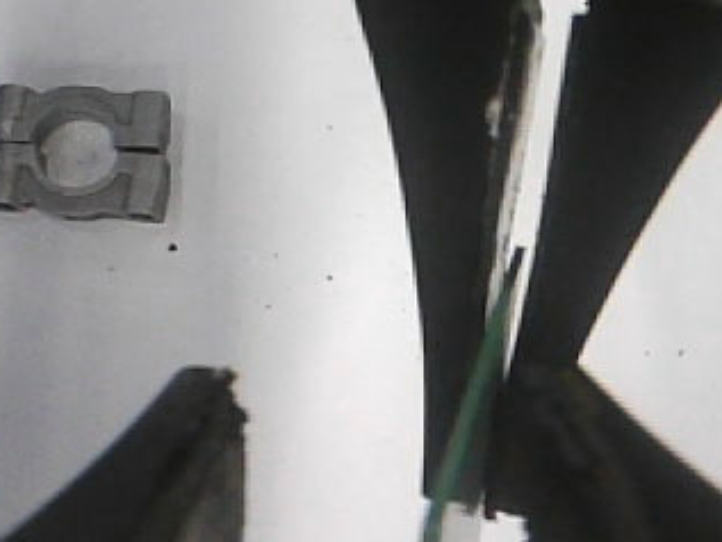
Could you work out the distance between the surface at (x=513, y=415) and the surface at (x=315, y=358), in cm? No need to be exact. 20 centimeters
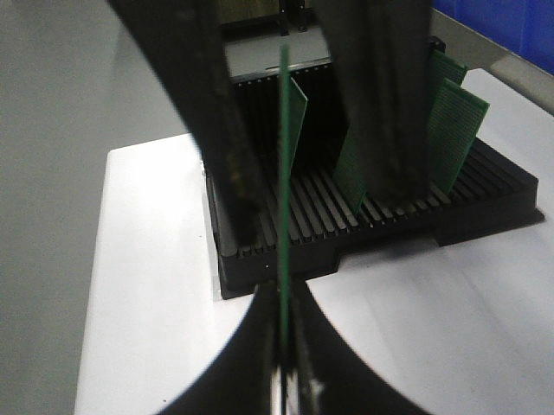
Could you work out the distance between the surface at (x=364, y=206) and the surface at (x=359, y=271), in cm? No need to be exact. 5 centimeters
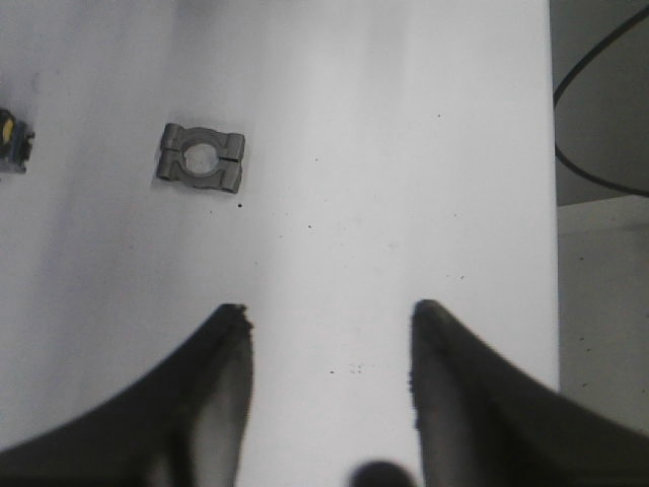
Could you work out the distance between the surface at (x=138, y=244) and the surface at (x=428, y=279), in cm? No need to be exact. 19 centimeters
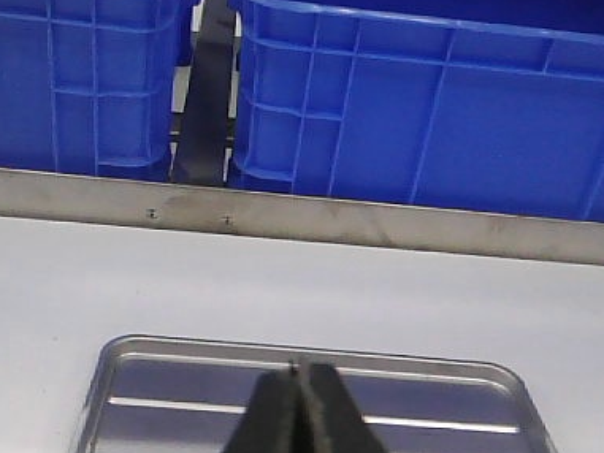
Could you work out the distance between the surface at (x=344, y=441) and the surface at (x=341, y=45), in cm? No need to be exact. 46 centimeters
